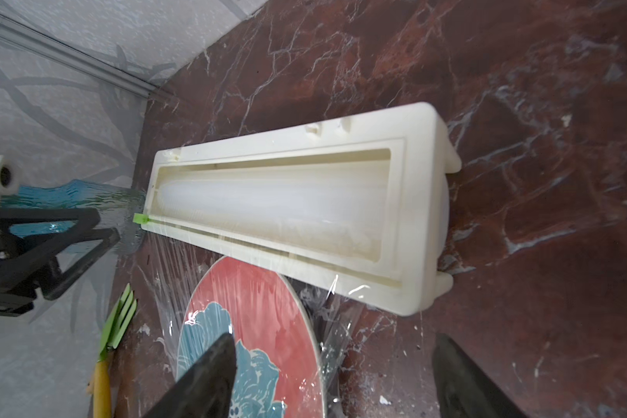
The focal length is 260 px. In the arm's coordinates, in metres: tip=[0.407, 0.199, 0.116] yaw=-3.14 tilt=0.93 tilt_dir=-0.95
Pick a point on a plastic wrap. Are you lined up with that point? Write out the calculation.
Plastic wrap: pixel (289, 321)
Going straight down, the gripper lands at: (431, 308)
Gap right in the image: about -0.112 m
Gap up in the image: about -0.017 m
Image right, in the arm's axes = (cos(yaw), sin(yaw)) = (cos(-3.14), sin(-3.14)) = (-1.000, -0.002)
Image up, in the arm's axes = (-sin(yaw), cos(yaw)) = (0.002, -1.000)
Move = gap right * image right + gap up * image up = -0.112 * (-1.000, -0.002) + (-0.017) * (0.002, -1.000) = (0.112, 0.017) m
Goal = tip + move = (0.407, 0.199) + (0.112, 0.017) = (0.519, 0.216) m
Distance to move = sqrt(0.112^2 + 0.017^2) = 0.113 m
Lined up (within 0.02 m)? 0.113 >= 0.02, so no
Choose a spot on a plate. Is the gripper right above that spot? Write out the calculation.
Plate: pixel (245, 302)
Going straight down, the gripper lands at: (431, 308)
Gap right in the image: about -0.188 m
Gap up in the image: about -0.010 m, ignoring height (the point only appears above the landing spot because of the viewpoint)
Image right, in the arm's axes = (cos(yaw), sin(yaw)) = (cos(-3.14), sin(-3.14)) = (-1.000, -0.002)
Image up, in the arm's axes = (-sin(yaw), cos(yaw)) = (0.002, -1.000)
Move = gap right * image right + gap up * image up = -0.188 * (-1.000, -0.002) + (-0.010) * (0.002, -1.000) = (0.188, 0.010) m
Goal = tip + move = (0.407, 0.199) + (0.188, 0.010) = (0.595, 0.209) m
Distance to move = sqrt(0.188^2 + 0.010^2) = 0.188 m
Lined up (within 0.02 m)? 0.188 >= 0.02, so no
